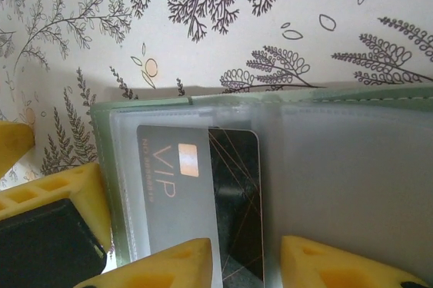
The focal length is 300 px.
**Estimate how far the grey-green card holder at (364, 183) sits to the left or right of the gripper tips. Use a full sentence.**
The lateral offset of the grey-green card holder at (364, 183) from the gripper fingertips is 3.0 centimeters to the right.

